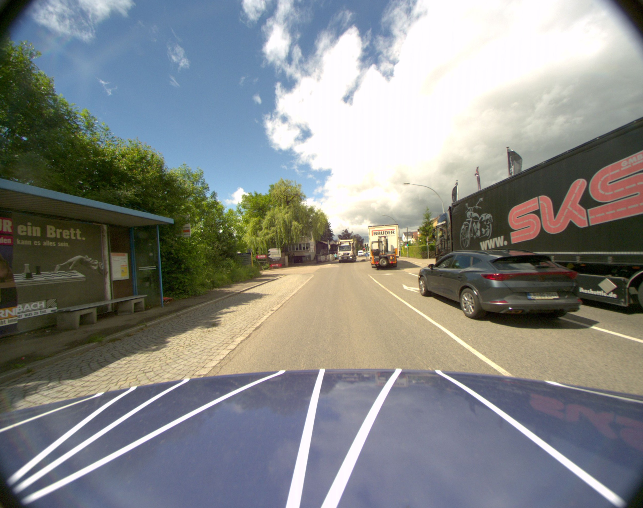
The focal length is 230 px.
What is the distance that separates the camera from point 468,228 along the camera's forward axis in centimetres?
1047

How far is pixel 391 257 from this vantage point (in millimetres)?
18239

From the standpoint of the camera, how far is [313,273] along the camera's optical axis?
20901mm

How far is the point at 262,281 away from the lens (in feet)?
52.7

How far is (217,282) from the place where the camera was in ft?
42.2

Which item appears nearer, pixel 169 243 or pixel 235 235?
pixel 169 243

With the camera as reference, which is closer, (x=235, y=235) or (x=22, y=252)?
(x=22, y=252)

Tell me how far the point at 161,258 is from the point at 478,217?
1270 centimetres

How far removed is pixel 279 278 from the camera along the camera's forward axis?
57.1ft

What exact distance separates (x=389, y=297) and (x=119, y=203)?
28.2ft

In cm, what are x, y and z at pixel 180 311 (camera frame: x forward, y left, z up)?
(723, 456, -176)

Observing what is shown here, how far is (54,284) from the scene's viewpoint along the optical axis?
5374mm

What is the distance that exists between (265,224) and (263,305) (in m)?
28.8

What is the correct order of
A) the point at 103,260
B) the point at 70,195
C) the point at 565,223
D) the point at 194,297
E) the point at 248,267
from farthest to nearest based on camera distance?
1. the point at 248,267
2. the point at 194,297
3. the point at 103,260
4. the point at 565,223
5. the point at 70,195

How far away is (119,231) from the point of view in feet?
22.9

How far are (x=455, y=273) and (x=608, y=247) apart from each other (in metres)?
3.07

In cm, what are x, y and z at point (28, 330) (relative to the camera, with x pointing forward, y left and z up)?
(485, 631, -158)

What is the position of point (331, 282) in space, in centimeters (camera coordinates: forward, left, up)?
(1321, -53, -151)

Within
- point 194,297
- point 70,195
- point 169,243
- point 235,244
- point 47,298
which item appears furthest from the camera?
point 235,244

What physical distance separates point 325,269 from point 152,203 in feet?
56.6

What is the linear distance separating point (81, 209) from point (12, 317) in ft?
8.58

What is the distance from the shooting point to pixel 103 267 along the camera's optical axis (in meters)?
6.53

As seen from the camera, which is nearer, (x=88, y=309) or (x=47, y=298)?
(x=47, y=298)
